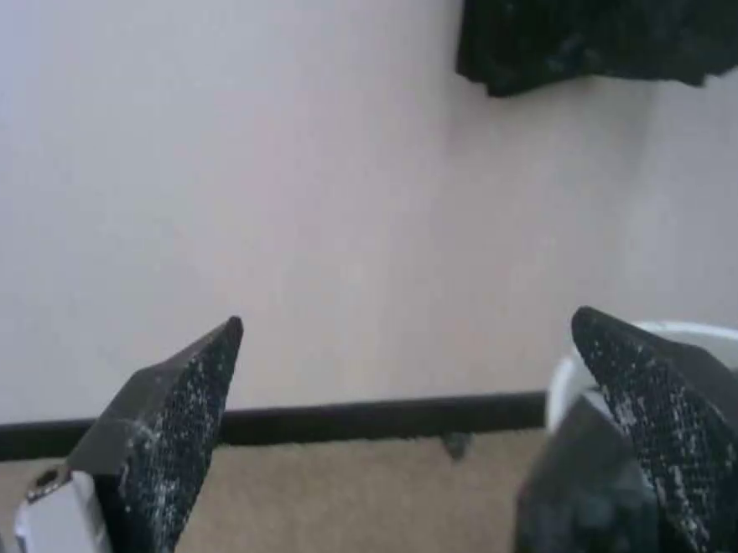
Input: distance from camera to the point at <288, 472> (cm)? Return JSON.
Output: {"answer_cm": 60.3}
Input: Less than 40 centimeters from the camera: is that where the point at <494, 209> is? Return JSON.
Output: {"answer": false}
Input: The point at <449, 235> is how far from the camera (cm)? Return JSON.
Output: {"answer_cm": 54.8}
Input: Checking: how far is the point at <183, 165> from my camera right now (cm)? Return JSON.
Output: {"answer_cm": 50.8}
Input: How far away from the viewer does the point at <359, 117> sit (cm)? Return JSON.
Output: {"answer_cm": 49.2}
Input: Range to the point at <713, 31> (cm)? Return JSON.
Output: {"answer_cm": 41.8}
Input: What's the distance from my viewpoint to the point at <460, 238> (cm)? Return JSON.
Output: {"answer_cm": 55.0}
